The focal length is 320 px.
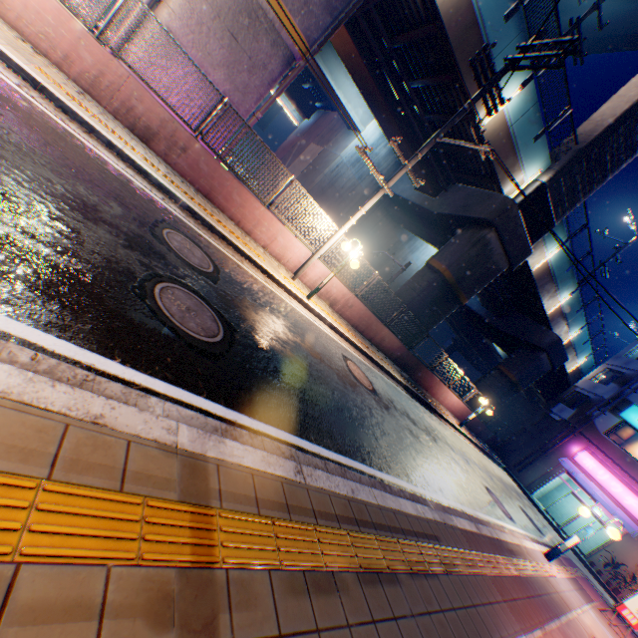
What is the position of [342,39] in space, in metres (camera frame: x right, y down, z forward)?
(0.98, -11.70, 13.35)

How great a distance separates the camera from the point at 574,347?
26.4 meters

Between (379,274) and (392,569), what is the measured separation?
24.9 meters

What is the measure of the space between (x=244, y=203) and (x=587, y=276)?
24.7m

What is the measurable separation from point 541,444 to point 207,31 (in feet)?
101

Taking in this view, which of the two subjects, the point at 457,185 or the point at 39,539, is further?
the point at 457,185

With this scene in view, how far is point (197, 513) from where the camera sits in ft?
6.43

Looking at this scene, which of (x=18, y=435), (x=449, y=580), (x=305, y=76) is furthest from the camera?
(x=305, y=76)

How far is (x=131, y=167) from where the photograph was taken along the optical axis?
257 inches

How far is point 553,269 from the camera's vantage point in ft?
64.7

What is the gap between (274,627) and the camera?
1.83m

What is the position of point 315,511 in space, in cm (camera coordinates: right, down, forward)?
(-3, 173, 286)

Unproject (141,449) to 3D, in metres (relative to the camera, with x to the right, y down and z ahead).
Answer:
(-1.11, 0.81, 1.98)

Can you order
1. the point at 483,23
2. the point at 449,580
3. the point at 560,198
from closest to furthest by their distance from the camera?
1. the point at 449,580
2. the point at 483,23
3. the point at 560,198

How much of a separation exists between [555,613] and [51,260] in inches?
405

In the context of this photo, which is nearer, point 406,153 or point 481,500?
point 481,500

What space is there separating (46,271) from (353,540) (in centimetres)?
364

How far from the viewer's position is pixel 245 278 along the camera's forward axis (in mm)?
7309

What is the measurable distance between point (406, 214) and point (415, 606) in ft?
70.2

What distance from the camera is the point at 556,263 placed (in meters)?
19.5

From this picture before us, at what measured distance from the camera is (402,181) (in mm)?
21078

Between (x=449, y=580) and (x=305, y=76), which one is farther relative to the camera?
(x=305, y=76)

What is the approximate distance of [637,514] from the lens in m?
20.1
